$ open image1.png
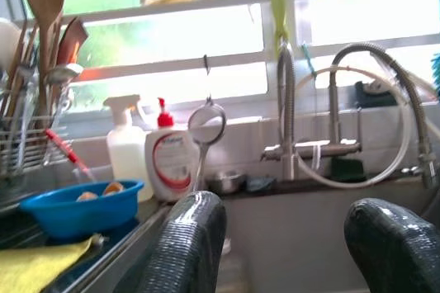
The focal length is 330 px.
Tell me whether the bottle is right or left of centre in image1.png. left
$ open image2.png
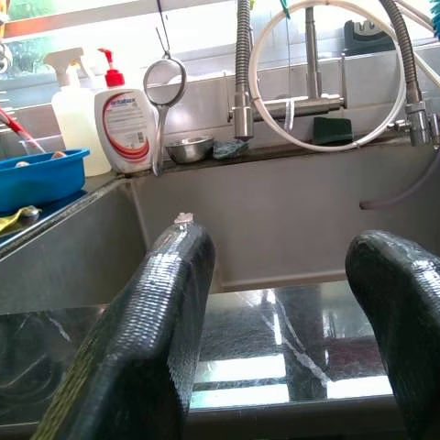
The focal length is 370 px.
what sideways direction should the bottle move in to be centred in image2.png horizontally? right
